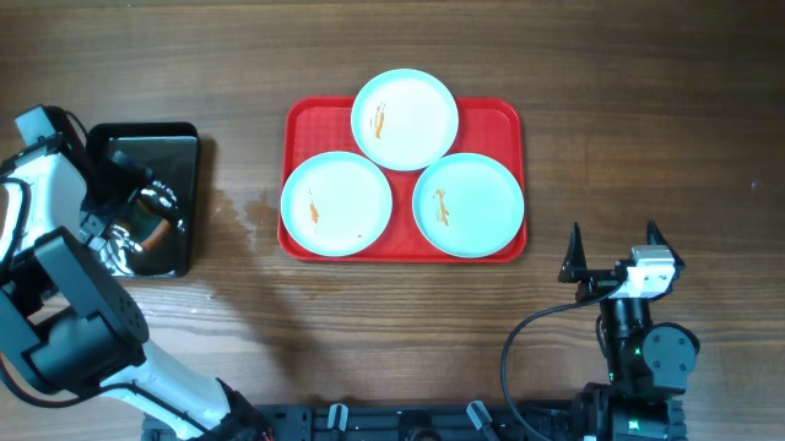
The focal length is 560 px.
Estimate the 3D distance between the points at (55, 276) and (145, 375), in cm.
13.5
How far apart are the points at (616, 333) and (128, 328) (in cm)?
53.5
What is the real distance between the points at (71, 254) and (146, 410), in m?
0.208
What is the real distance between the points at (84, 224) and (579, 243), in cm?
68.0
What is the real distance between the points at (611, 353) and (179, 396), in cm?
49.8
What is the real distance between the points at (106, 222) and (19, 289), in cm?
32.5
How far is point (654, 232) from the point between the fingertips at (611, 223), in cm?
5.3
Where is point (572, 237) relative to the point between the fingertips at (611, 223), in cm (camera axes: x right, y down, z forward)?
-5.2, 1.8, 0.0
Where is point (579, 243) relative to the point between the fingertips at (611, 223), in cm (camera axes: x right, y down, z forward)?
-5.2, 2.5, -2.8
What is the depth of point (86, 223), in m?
0.792
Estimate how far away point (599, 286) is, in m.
0.685
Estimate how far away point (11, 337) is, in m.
0.457
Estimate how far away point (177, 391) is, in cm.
58.7
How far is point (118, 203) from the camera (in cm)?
79.3
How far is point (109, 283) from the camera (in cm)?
49.6
